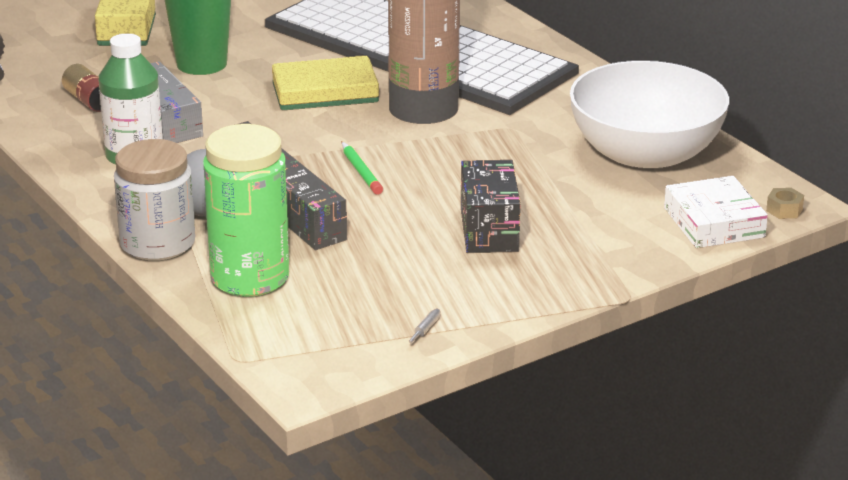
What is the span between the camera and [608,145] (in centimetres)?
202.6

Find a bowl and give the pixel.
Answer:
(648, 109)

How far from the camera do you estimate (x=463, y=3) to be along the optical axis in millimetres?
2418

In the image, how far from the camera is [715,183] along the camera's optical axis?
1.985 metres

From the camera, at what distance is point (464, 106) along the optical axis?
2186 mm

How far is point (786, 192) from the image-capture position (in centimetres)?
199.4

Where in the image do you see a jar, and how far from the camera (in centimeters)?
(246,210), 179.8 centimeters

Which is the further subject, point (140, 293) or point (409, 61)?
point (409, 61)

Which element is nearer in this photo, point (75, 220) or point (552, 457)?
point (75, 220)

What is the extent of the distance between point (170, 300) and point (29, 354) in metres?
1.518

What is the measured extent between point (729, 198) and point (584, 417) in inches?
33.12

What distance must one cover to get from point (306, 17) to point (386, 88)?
0.594 ft

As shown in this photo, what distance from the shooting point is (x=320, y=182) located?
1.943 m

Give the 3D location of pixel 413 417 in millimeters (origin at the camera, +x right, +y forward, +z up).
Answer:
(-17, 3154, -279)

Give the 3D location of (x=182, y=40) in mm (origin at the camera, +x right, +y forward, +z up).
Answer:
(-268, 2227, 222)

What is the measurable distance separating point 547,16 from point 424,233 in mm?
674

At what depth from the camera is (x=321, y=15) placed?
7.701 ft

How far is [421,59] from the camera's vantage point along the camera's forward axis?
211.0 cm

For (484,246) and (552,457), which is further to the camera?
(552,457)
